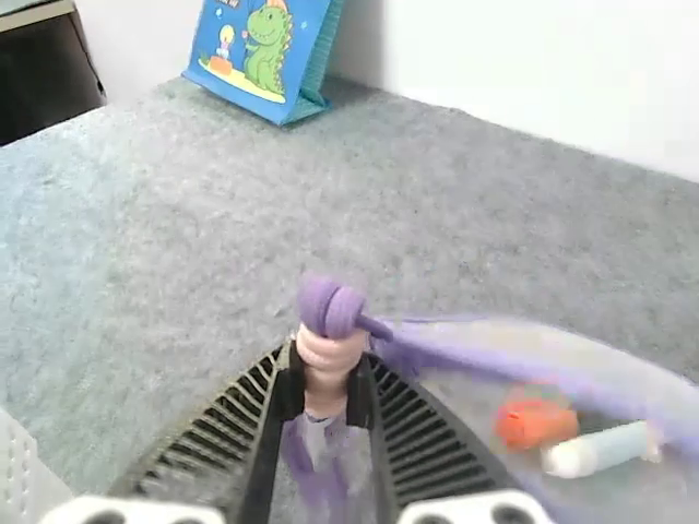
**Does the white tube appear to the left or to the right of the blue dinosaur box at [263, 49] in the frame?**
Right.

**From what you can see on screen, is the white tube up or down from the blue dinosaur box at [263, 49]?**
Down.

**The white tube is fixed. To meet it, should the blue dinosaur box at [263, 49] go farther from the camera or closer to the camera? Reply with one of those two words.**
Closer.

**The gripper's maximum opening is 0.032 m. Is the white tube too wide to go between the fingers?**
No.

